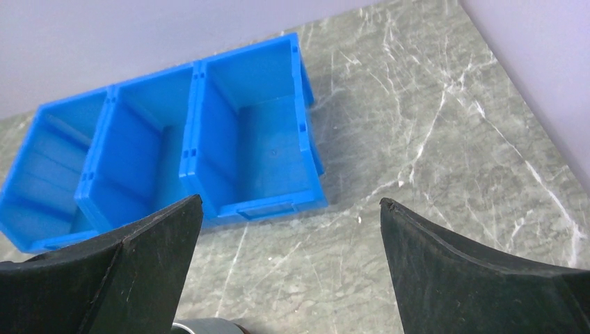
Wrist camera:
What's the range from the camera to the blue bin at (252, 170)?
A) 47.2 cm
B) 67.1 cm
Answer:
A) 47.2 cm
